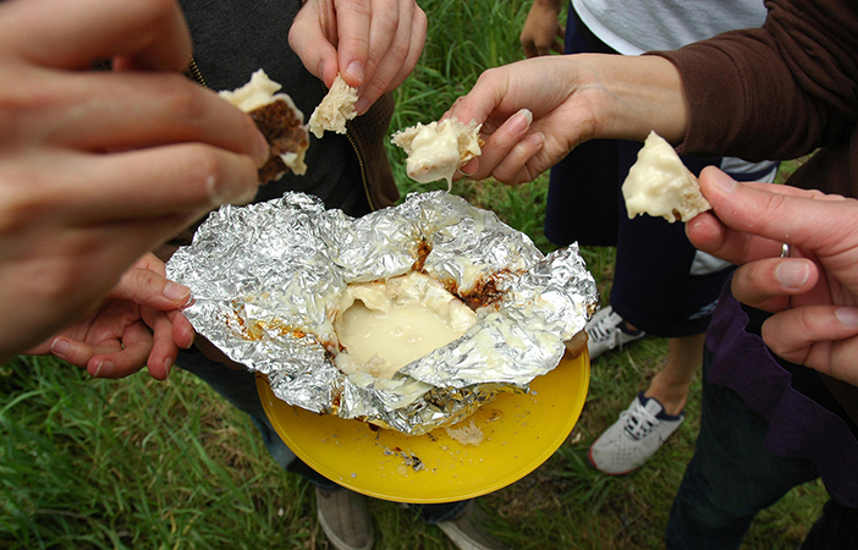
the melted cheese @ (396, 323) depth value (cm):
44.2
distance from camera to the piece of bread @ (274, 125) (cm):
30.3
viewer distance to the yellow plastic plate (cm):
39.7
